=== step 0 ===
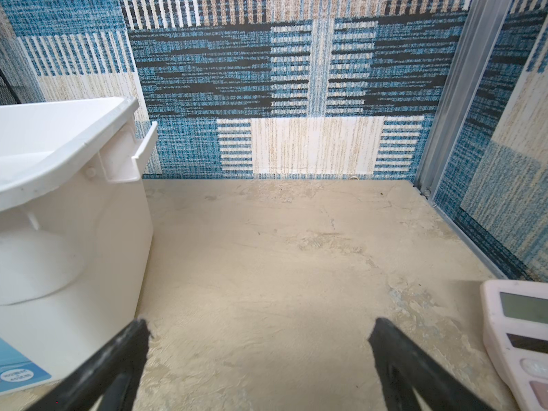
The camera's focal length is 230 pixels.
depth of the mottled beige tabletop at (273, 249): 31.0 cm
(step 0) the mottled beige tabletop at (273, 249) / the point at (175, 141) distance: 32.6 cm
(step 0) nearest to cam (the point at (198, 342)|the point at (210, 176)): the point at (198, 342)
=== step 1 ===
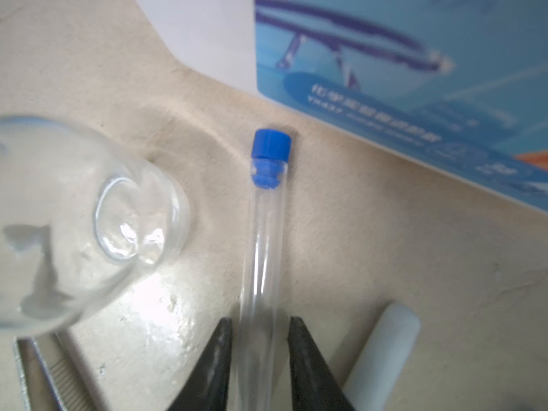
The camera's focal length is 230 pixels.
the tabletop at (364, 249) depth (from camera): 10.4 cm
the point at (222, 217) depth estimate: 9.9 cm
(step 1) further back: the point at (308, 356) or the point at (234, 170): the point at (234, 170)
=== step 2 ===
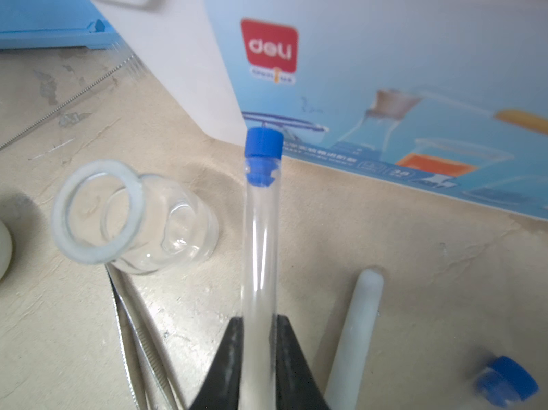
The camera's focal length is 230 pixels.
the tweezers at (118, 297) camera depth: 14.3 cm
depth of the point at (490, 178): 10.5 cm
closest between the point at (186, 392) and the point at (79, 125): the point at (186, 392)
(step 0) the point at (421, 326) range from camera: 23.0 cm
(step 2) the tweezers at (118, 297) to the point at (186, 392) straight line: 6.8 cm
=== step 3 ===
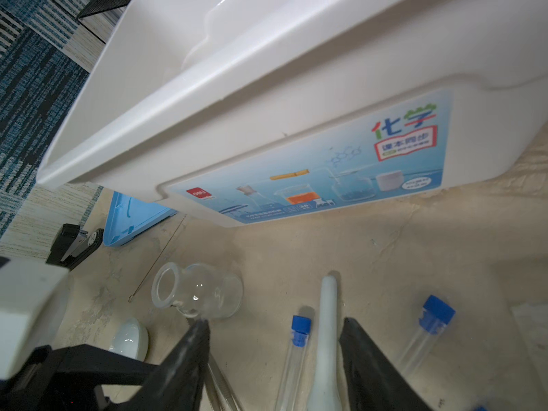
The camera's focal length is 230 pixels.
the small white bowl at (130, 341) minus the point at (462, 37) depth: 21.8 cm
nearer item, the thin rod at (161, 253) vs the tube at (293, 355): the tube
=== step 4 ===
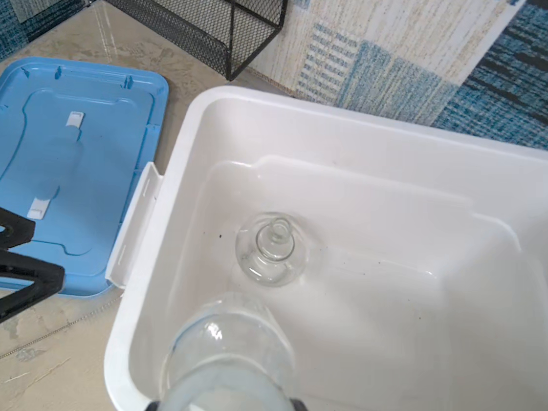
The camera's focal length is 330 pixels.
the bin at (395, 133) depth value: 27.8 cm
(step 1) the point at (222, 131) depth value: 10.0 cm
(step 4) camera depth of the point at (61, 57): 50.3 cm
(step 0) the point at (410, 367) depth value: 7.6 cm
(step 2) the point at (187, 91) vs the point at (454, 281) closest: the point at (187, 91)
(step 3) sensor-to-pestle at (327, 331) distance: 18.6 cm
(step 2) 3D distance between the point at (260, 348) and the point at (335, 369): 6.7 cm
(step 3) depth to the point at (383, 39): 7.2 cm
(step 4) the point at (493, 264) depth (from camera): 34.5 cm
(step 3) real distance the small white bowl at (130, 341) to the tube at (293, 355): 22.1 cm
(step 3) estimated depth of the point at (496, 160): 13.8 cm
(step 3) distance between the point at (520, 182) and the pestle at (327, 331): 17.1 cm
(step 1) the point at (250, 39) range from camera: 6.0 cm
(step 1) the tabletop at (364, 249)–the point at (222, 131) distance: 7.8 cm
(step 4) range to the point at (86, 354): 30.1 cm
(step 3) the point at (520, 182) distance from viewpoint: 15.9 cm
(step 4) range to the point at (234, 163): 32.0 cm
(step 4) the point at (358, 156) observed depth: 29.4 cm
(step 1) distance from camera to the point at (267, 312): 9.2 cm
